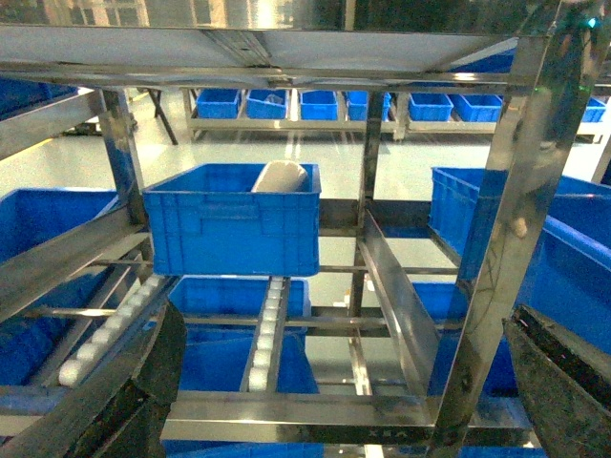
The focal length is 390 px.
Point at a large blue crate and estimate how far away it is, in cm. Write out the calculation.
Location: (213, 228)
Edges: (150, 220), (318, 220)
Span in pixels = 318 − 150 = 168 px
Real span ≈ 30.6 cm
Distance = focal length × real span / span in pixels = 390 × 30.6 / 168 = 71.0 cm
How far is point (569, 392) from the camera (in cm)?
7.5
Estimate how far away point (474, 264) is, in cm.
31.9
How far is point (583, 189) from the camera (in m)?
0.90
